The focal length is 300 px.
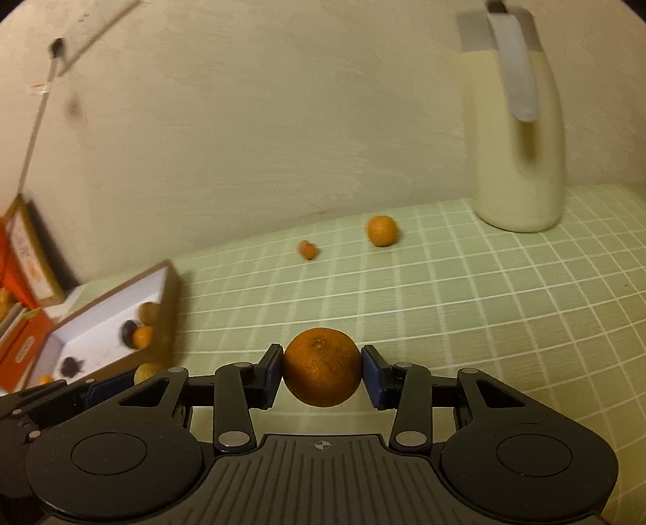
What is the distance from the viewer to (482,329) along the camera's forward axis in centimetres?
23.0

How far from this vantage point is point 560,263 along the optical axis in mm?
250

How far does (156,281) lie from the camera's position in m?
0.441

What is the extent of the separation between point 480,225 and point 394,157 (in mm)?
160

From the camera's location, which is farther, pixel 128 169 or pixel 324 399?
pixel 128 169

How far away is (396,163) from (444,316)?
25.9 centimetres

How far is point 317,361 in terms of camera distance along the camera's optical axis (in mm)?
121

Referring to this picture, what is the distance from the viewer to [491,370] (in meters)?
0.198

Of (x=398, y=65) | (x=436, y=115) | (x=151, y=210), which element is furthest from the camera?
(x=151, y=210)

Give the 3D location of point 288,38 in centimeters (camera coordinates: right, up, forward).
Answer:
(-4.9, 32.8, 31.5)

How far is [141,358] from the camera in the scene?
0.267 m

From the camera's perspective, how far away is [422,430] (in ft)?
0.200

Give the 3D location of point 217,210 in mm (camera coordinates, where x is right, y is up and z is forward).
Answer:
(-188, 119, 501)

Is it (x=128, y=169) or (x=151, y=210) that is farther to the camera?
(x=151, y=210)

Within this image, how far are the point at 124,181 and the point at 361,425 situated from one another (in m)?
0.584

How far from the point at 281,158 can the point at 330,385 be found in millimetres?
393

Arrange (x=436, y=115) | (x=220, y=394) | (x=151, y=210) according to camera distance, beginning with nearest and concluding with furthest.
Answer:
(x=220, y=394)
(x=436, y=115)
(x=151, y=210)

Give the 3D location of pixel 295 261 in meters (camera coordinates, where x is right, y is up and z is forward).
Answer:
(-0.037, 0.021, 0.397)

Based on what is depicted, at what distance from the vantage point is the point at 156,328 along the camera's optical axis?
296 mm

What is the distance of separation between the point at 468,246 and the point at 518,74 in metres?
0.201

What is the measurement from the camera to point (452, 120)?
0.359 m

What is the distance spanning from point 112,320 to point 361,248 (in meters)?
0.432
